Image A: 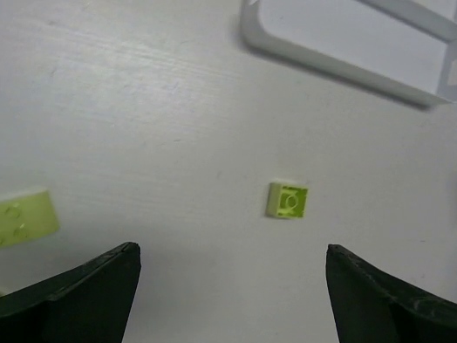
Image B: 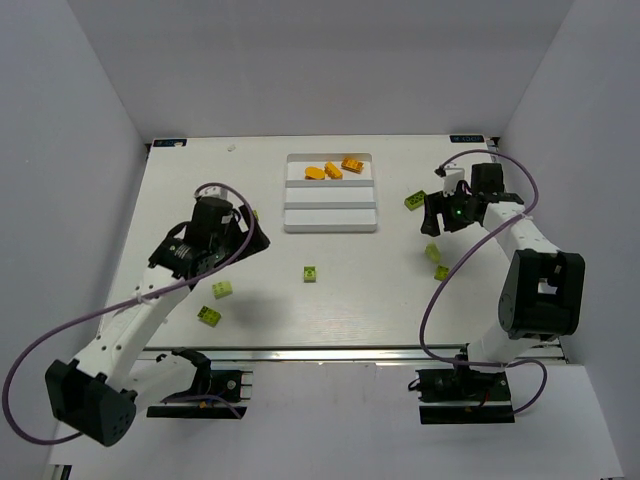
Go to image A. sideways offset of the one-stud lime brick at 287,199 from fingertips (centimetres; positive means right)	4.7
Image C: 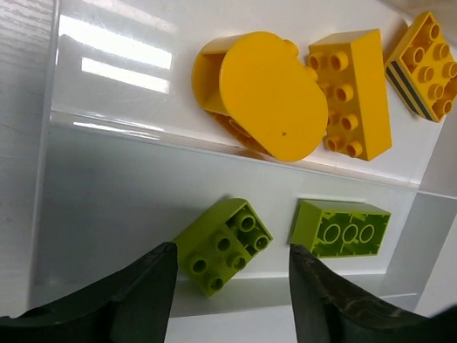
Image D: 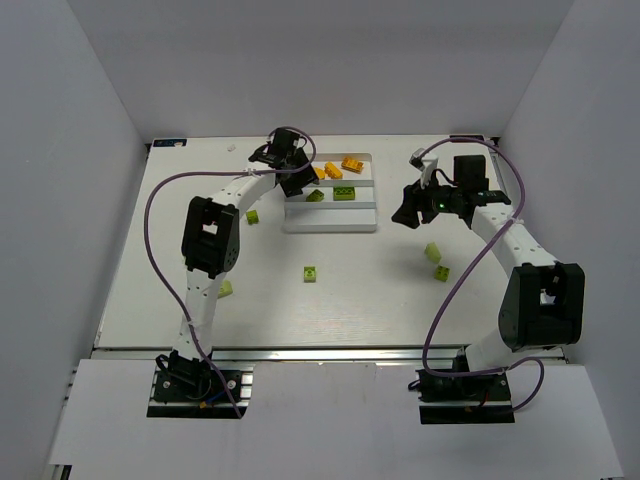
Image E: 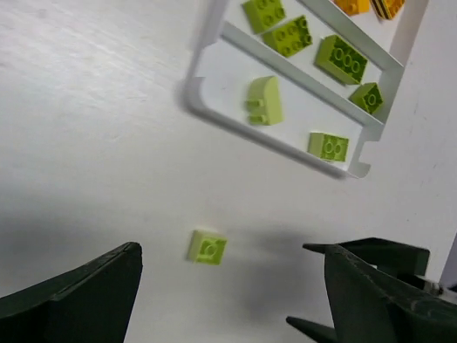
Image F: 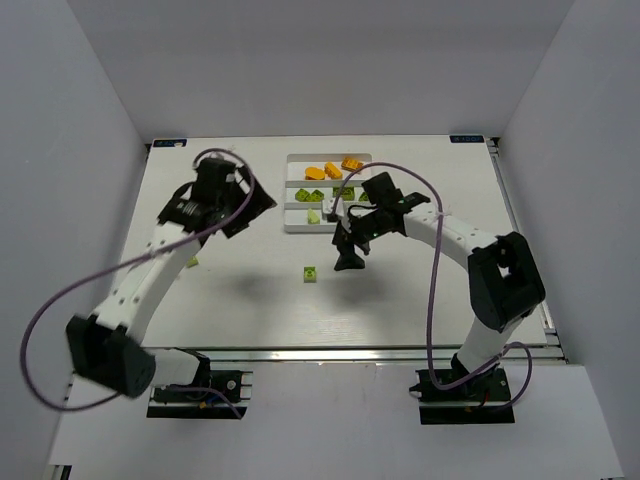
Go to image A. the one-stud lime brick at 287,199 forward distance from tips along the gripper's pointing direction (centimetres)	13.9
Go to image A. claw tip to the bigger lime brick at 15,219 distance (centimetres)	18.7
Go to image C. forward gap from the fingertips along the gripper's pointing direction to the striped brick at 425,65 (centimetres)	11.3
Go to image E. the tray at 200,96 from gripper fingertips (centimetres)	20.8
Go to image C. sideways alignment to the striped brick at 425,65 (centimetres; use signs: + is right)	11.2
